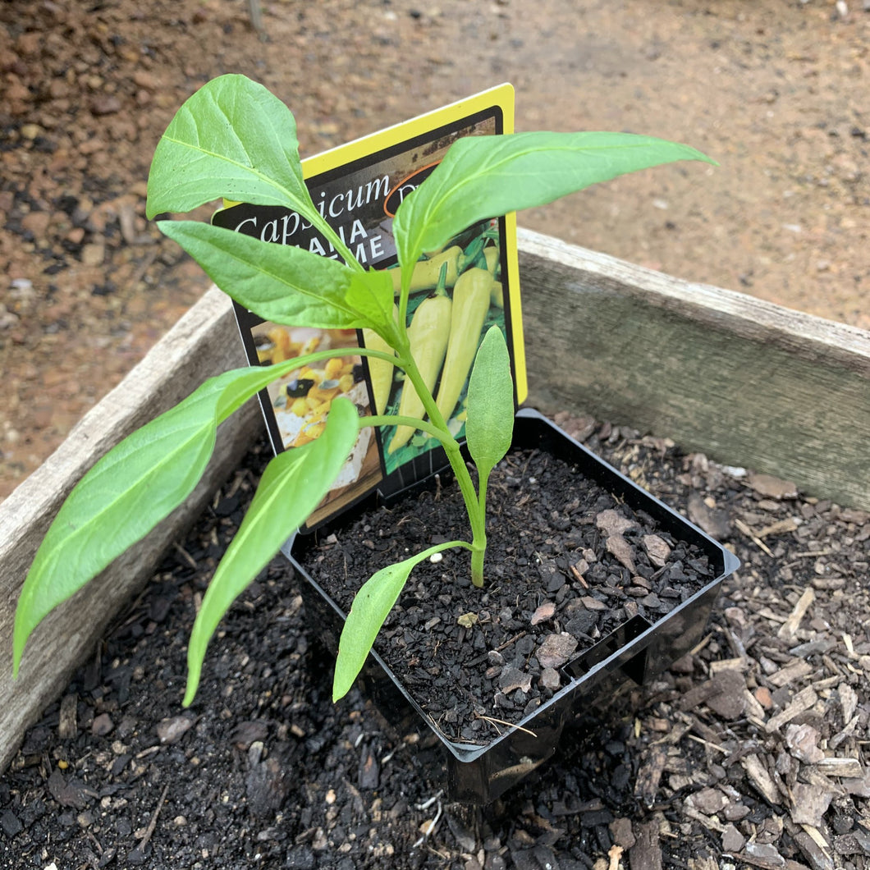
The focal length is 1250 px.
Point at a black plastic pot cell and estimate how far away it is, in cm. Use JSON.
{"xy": [580, 673], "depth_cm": 38.6}
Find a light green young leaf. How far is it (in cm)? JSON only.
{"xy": [132, 492], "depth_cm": 30.9}
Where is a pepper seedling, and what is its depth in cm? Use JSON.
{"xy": [316, 294], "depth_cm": 31.9}
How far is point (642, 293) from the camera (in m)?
0.47
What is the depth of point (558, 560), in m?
0.42
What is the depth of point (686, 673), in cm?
44.5
